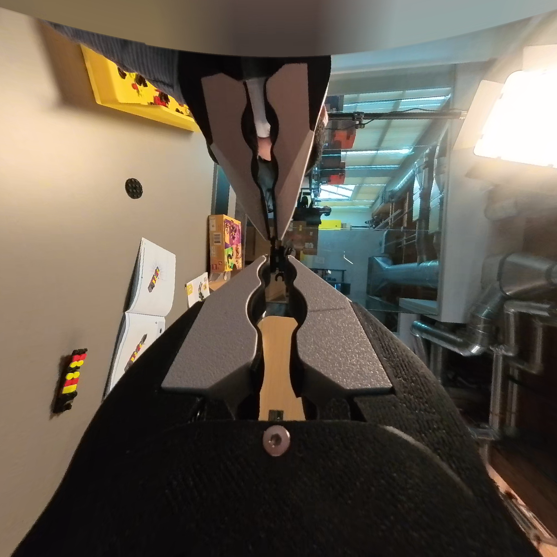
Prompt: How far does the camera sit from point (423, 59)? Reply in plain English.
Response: Approximately 2.55 m.

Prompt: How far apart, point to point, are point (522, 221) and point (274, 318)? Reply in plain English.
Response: roughly 3.32 m

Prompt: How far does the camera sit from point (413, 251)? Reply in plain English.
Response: The camera is 4.89 m from point (413, 251).

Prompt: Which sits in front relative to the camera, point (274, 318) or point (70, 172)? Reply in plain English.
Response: Point (70, 172) sits closer.

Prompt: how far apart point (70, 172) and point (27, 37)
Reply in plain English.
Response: Looks like 0.13 m.

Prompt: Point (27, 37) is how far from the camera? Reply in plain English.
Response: Depth: 0.24 m.

